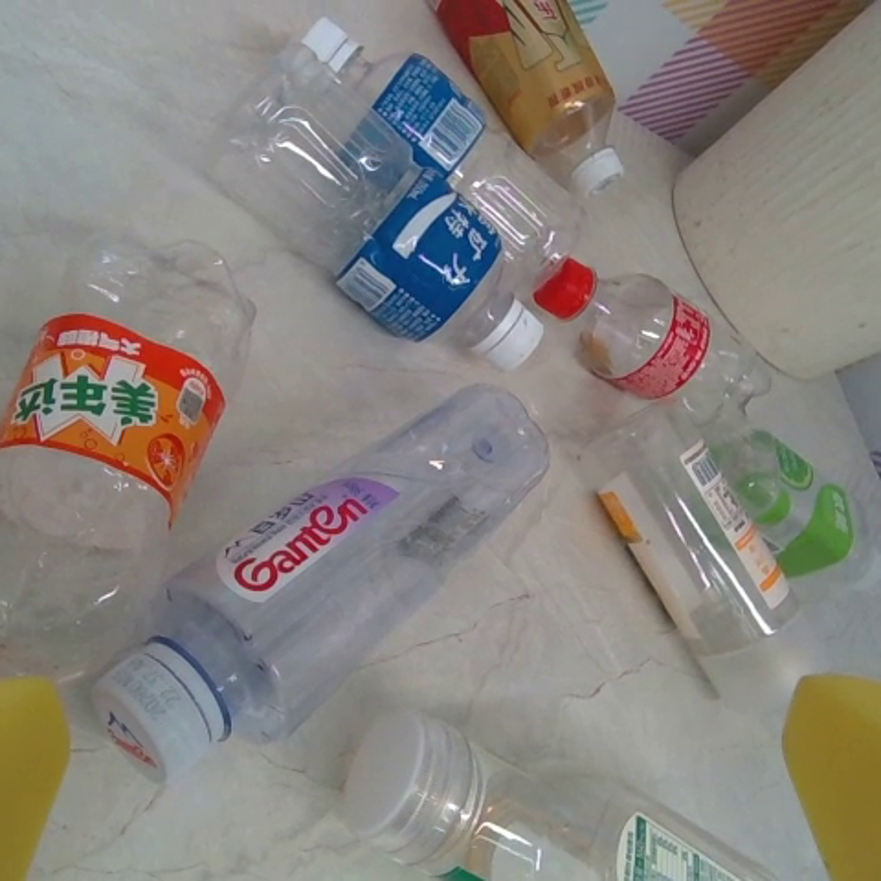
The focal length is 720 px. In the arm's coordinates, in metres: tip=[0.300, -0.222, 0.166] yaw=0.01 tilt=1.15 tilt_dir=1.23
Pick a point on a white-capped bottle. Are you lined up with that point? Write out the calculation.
White-capped bottle: pixel (448, 790)
Going straight down, the gripper lands at: (90, 812)
Offset right in the image ~ 0.084 m
Offset up in the image ~ 0.007 m
Image right, in the arm's axes = (cos(yaw), sin(yaw)) = (cos(0.01), sin(0.01)) = (1.000, 0.010)
Image up, in the arm's axes = (-sin(yaw), cos(yaw)) = (-0.010, 1.000)
Move = offset right * image right + offset up * image up = 0.084 * (1.000, 0.010) + 0.007 * (-0.010, 1.000) = (0.084, 0.008) m
Target = tip + move = (0.300, -0.222) + (0.084, 0.008) = (0.384, -0.214) m
Length of the move = sqrt(0.084**2 + 0.008**2) = 0.084 m
Lined up (within 0.02 m)? 0.084 >= 0.02, so no
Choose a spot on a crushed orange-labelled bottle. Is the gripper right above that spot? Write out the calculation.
Crushed orange-labelled bottle: pixel (100, 413)
Going straight down, the gripper lands at: (90, 812)
Offset right in the image ~ -0.035 m
Offset up in the image ~ 0.080 m
Image right, in the arm's axes = (cos(yaw), sin(yaw)) = (cos(0.01), sin(0.01)) = (1.000, 0.010)
Image up, in the arm's axes = (-sin(yaw), cos(yaw)) = (-0.010, 1.000)
Move = offset right * image right + offset up * image up = -0.035 * (1.000, 0.010) + 0.080 * (-0.010, 1.000) = (-0.036, 0.080) m
Target = tip + move = (0.300, -0.222) + (-0.036, 0.080) = (0.264, -0.142) m
Length of the move = sqrt((-0.036)**2 + 0.080**2) = 0.088 m
Lined up (within 0.02 m)? 0.088 >= 0.02, so no
